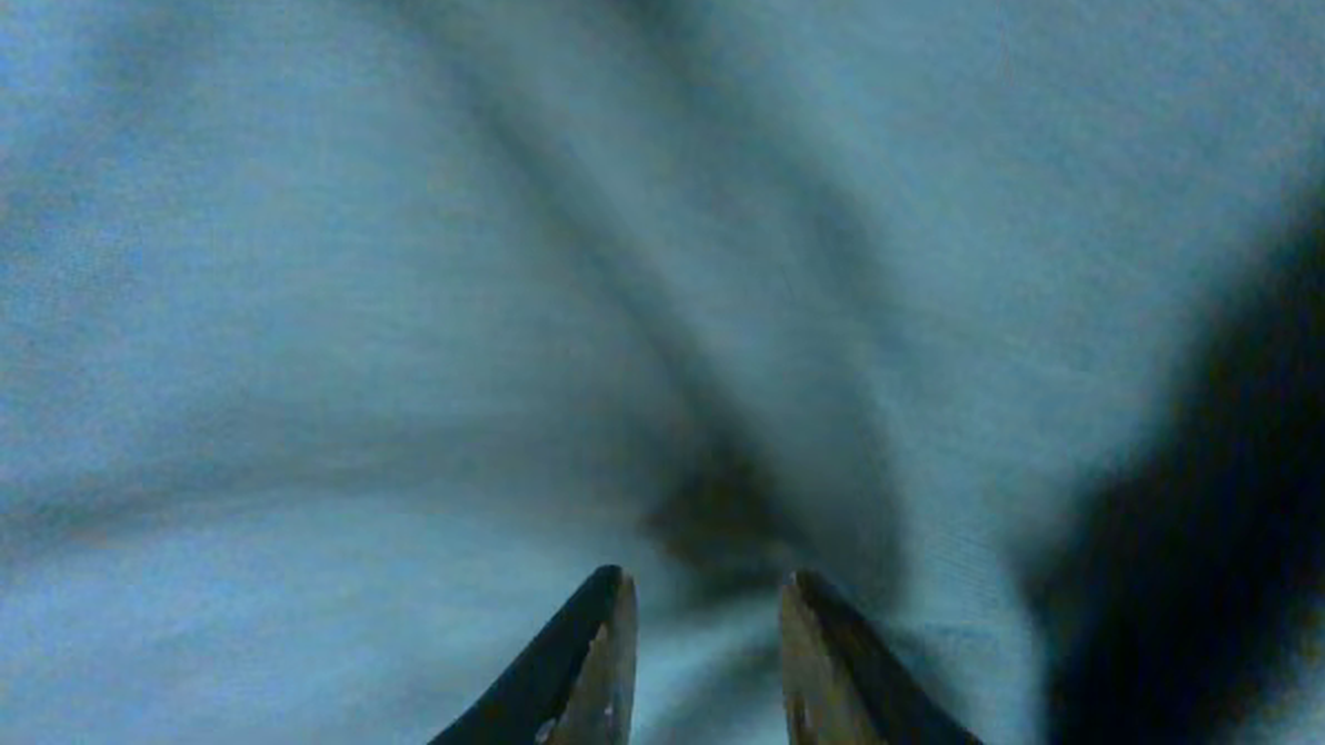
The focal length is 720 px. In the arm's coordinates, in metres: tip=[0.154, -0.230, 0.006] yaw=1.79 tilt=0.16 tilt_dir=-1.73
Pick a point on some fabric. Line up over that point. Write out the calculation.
Fabric: at (516, 236)
Spot straight below the gripper: (717, 542)
Gap right in the picture ~ -0.028 m
Gap up in the picture ~ 0.045 m
Picture right, in the arm's axes = (cos(yaw), sin(yaw)) = (cos(1.79), sin(1.79)) = (-0.217, 0.976)
Picture up, in the arm's axes = (-sin(yaw), cos(yaw)) = (-0.976, -0.217)
Move = gap right * picture right + gap up * picture up = -0.028 * (-0.217, 0.976) + 0.045 * (-0.976, -0.217) = (-0.038, -0.037) m
Target = tip + move = (0.154, -0.230) + (-0.038, -0.037) = (0.116, -0.267) m
Distance to move = sqrt((-0.038)**2 + (-0.037)**2) = 0.053 m
Lined up before the move (within 0.02 m)? 0.053 >= 0.02, so no
